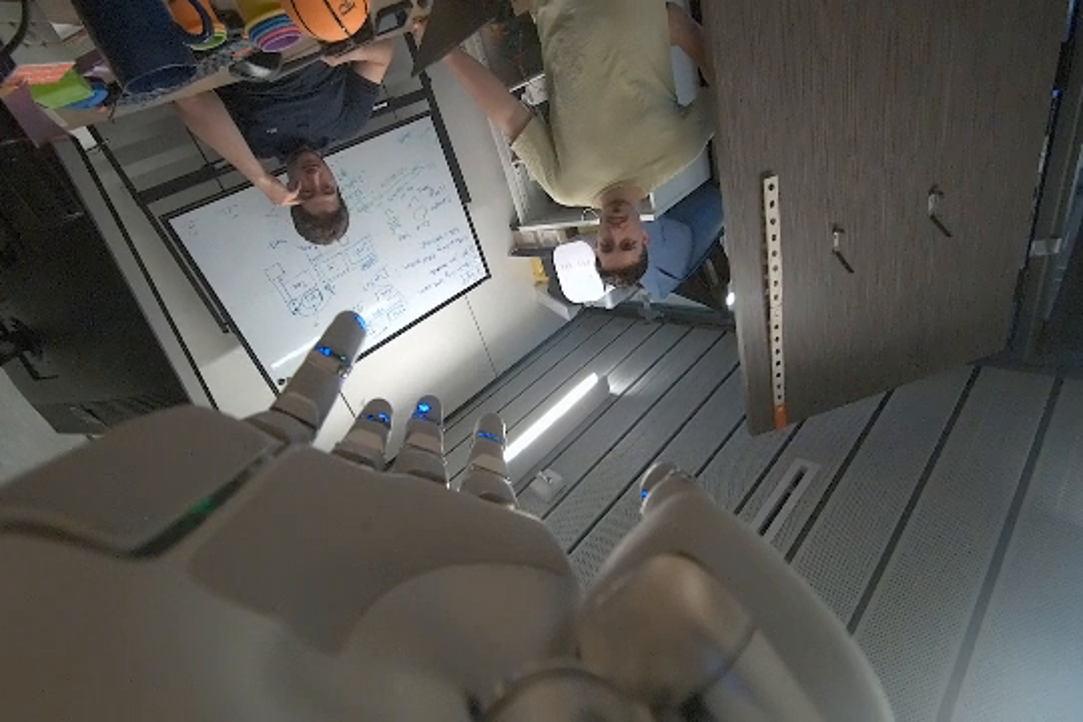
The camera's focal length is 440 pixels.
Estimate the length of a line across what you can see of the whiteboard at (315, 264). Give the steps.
Actual span ~ 112.7 cm
Endpoints: (219, 302), (462, 207)
Span in the image = sqrt((462 - 219)**2 + (302 - 207)**2) = 261 px
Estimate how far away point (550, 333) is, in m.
3.078
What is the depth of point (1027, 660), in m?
1.110
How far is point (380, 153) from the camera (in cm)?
194.1
